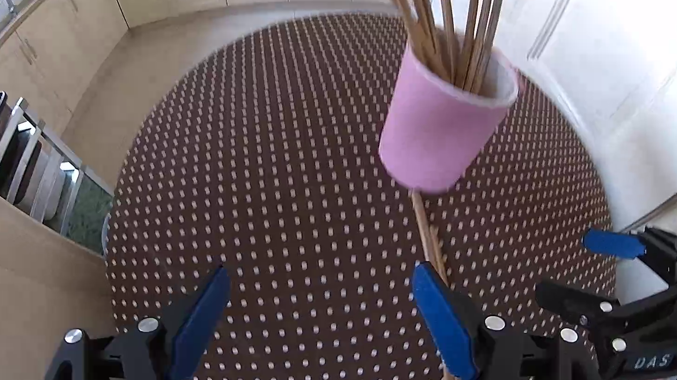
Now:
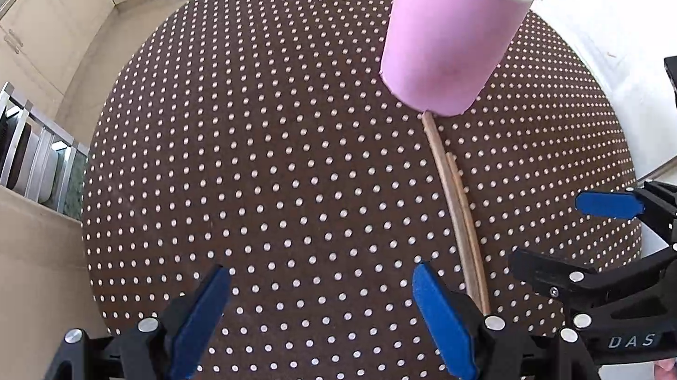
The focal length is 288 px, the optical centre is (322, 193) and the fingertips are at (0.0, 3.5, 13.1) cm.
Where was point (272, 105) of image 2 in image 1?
[283, 178]
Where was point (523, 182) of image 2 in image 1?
[497, 249]
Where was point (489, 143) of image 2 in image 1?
[470, 215]
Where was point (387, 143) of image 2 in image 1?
[380, 218]
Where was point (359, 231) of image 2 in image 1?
[352, 291]
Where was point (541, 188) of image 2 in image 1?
[514, 253]
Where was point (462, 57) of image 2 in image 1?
[449, 149]
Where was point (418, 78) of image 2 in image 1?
[409, 161]
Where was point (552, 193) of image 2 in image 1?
[524, 257]
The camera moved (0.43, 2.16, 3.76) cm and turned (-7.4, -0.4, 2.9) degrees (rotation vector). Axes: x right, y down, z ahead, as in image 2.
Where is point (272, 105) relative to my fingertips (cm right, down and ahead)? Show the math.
Same point in image 1: (283, 178)
Lens distortion: too large to triangulate
Depth ≈ 19.5 cm
Right of the camera ≈ -3.5 cm
Down from the camera ≈ -6.2 cm
From the fingertips = (right, down, depth) - fingertips = (-3.5, -6.2, 19.5) - (0.0, 3.5, 13.1) = (-3.5, -9.7, 6.4) cm
Would closing now pinch that exact spot? no
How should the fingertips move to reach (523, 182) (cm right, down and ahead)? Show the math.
Same point in image 1: (497, 249)
Lens distortion: too large to triangulate
Depth ≈ 17.5 cm
Right of the camera ≈ 14.8 cm
Down from the camera ≈ -0.8 cm
From the fingertips = (right, down, depth) - fingertips = (14.8, -0.8, 17.5) - (0.0, 3.5, 13.1) = (14.8, -4.3, 4.4) cm
Would closing now pinch that exact spot? no
